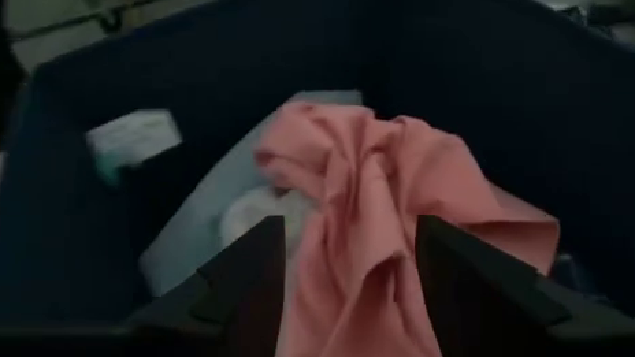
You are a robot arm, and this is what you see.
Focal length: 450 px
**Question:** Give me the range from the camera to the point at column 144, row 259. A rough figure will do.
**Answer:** It's roughly 0.28m from the lens.

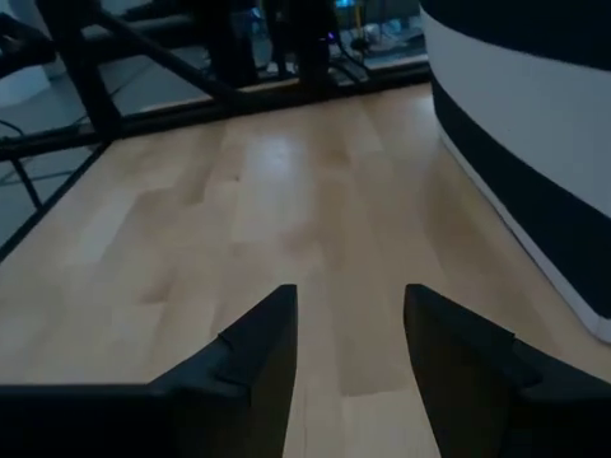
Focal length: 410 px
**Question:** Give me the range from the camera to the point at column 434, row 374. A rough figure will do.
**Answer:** It's roughly 0.08m from the lens.

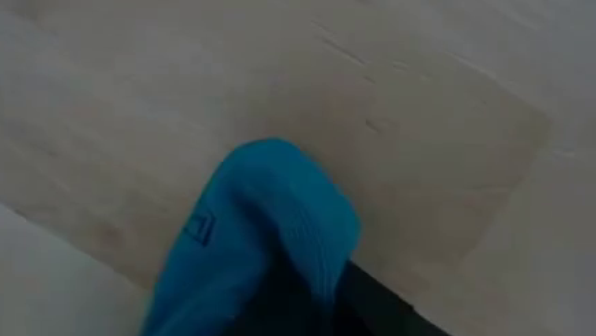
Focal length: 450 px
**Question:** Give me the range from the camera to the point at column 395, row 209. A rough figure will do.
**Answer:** It's roughly 0.11m from the lens.

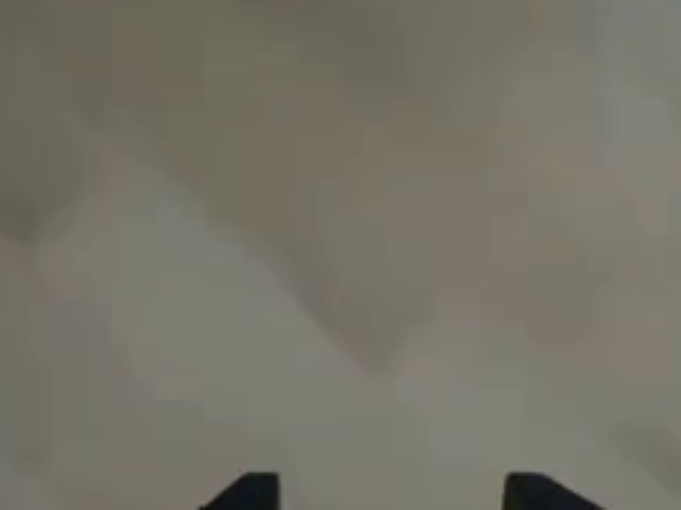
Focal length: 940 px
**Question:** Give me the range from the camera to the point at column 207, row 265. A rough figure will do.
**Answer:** It's roughly 0.29m from the lens.

